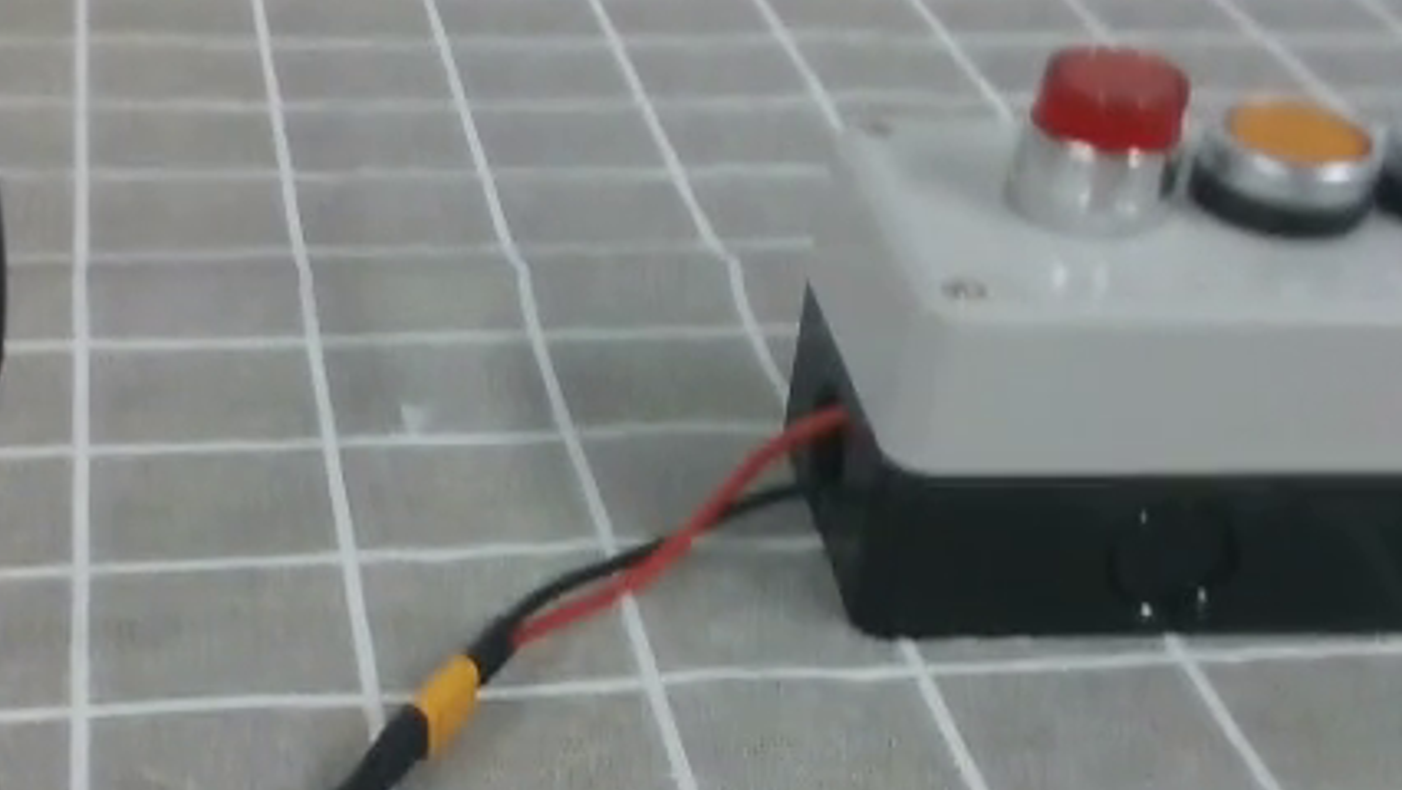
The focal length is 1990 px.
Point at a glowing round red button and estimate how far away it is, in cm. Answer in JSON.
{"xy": [1107, 97], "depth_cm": 32.2}
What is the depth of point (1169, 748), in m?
0.334
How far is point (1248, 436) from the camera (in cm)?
33.0
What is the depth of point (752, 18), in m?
0.573
